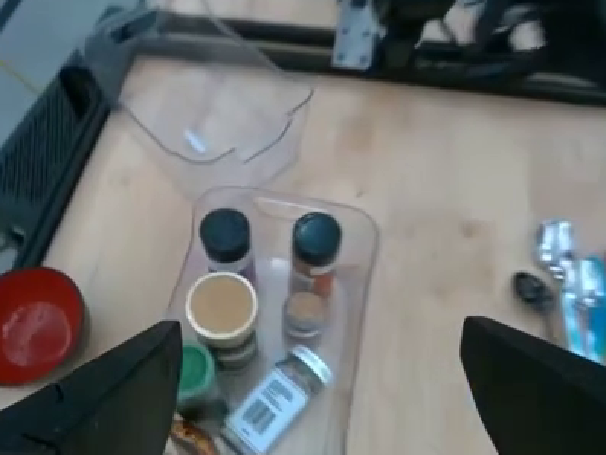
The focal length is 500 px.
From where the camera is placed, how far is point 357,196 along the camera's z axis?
589mm

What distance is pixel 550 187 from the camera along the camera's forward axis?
0.61m

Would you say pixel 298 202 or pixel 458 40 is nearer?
pixel 298 202

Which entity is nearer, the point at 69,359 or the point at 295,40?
the point at 69,359

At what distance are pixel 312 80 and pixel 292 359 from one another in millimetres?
403

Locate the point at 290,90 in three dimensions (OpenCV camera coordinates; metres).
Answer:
(-0.018, -0.183, 0.671)

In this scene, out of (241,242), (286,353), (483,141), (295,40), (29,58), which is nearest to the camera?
(241,242)

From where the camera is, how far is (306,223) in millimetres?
440

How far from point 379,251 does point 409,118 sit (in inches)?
7.97

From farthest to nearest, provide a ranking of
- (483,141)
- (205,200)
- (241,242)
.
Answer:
(483,141), (205,200), (241,242)

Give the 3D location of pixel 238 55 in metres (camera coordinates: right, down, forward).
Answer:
(-0.090, -0.238, 0.692)

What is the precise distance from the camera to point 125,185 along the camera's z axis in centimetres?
58.5

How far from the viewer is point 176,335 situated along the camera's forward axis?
0.10 metres

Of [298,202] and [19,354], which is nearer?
[19,354]

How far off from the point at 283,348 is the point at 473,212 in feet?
0.89

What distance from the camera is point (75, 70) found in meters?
0.64

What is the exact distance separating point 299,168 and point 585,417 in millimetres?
548

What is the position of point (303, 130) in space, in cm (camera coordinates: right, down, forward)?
(-0.1, -12.3, 63.8)

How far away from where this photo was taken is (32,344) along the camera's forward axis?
1.461 ft

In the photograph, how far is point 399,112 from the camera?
2.164 ft

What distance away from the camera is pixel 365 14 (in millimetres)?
717

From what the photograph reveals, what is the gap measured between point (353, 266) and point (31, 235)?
1.169 ft

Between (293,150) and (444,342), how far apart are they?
0.936 feet
